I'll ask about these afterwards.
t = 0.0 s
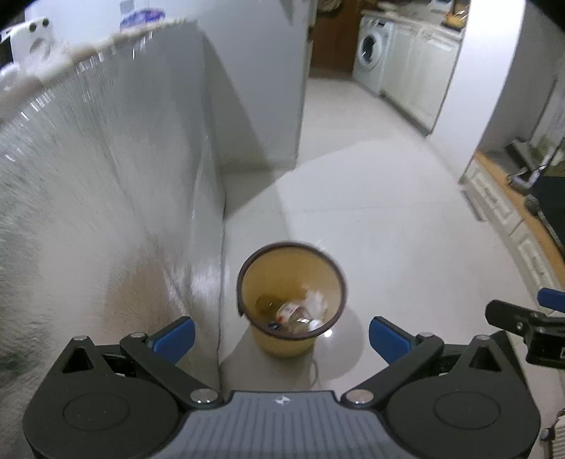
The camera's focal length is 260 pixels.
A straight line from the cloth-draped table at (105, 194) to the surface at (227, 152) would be 105 cm long.
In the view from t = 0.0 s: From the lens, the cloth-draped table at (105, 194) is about 17 cm away.
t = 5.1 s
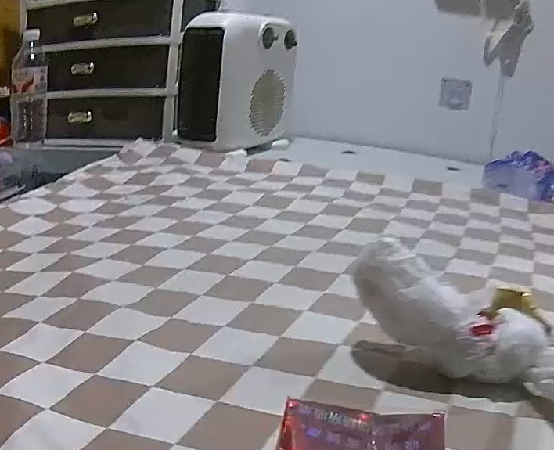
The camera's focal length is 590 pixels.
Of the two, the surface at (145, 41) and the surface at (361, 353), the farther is the surface at (145, 41).
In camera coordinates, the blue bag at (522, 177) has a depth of 77 cm.
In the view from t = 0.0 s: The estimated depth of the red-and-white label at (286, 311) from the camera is 66 cm.
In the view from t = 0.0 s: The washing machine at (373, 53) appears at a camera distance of 186 cm.
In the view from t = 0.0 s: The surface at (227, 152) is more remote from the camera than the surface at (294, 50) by 34 cm.
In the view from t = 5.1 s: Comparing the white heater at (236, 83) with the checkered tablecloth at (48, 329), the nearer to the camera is the checkered tablecloth.
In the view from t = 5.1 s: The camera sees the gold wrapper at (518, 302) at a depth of 35 cm.
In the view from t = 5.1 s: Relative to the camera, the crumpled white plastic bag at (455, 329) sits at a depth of 31 cm.
